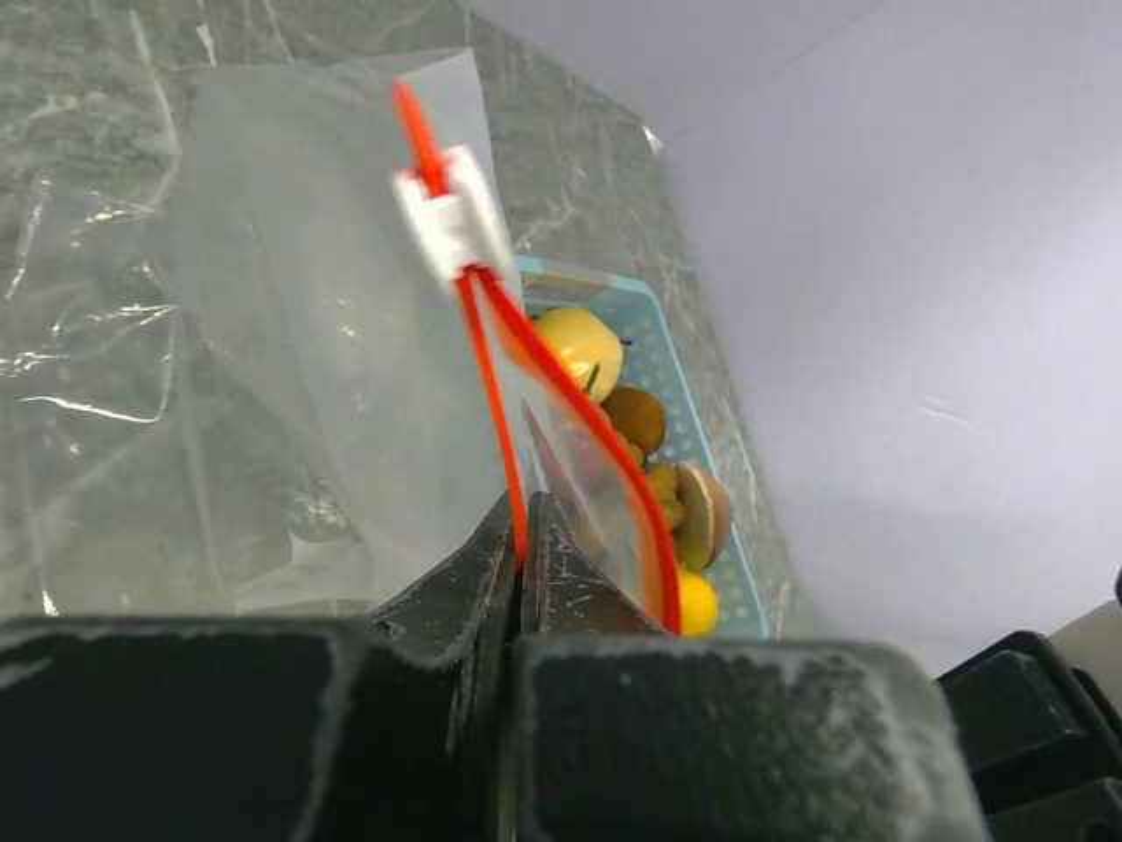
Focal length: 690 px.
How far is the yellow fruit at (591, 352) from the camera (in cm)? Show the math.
Real size ≈ 6.7 cm
Edge pixels: (558, 309), (616, 384)
Apparent size = sqrt((616 - 558)^2 + (384 - 309)^2) = 95 px
Distance from the camera = focal length * real size / apparent size = 690 * 6.7 / 95 = 48.7 cm
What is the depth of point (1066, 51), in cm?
67.1
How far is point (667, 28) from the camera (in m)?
0.741
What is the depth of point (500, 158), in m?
0.605
